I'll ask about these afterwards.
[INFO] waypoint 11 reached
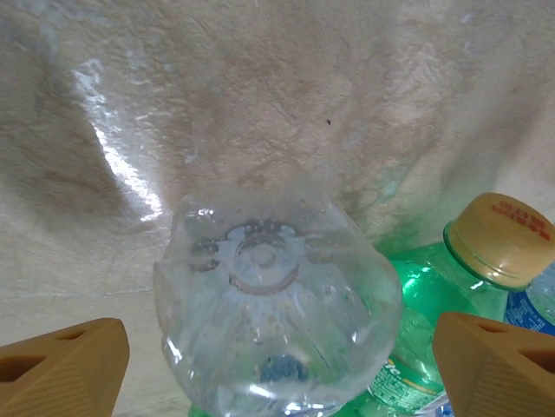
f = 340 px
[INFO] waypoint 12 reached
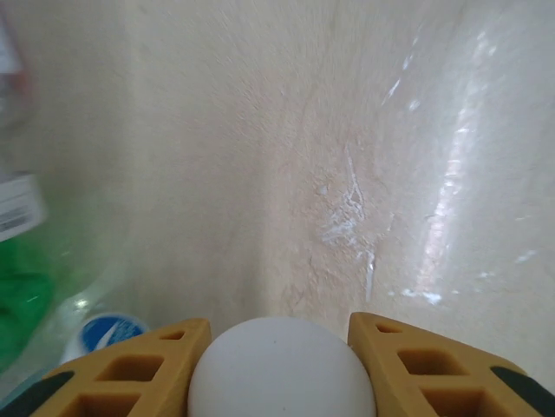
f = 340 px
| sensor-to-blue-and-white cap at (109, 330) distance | 0.13 m |
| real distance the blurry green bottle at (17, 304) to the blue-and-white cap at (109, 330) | 0.04 m |
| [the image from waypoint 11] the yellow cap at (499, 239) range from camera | 0.11 m |
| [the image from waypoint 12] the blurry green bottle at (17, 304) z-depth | 0.13 m |
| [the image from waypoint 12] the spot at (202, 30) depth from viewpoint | 0.13 m |
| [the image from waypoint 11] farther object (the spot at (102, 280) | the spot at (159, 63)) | the spot at (102, 280) |
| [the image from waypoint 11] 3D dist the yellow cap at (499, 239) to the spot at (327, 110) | 0.07 m |
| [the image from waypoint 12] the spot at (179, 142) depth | 0.14 m |
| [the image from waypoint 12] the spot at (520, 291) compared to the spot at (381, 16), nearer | the spot at (381, 16) |
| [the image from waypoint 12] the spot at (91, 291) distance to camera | 0.16 m |
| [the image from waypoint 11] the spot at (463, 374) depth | 0.08 m |
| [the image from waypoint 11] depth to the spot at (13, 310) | 0.12 m |
